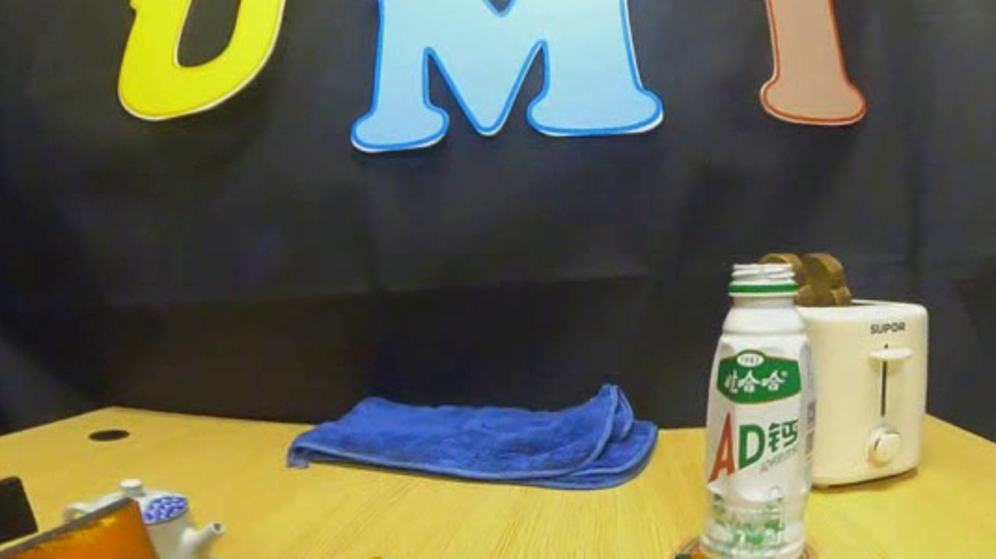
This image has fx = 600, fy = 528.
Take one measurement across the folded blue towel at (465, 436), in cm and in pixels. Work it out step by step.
Physical size ~ 35.6 cm
Edges: (297, 436), (655, 436)
Size in the image = 655 - 297 = 358 px
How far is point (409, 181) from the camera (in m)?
0.635
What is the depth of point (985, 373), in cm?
59.0
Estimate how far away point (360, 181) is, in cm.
63.8
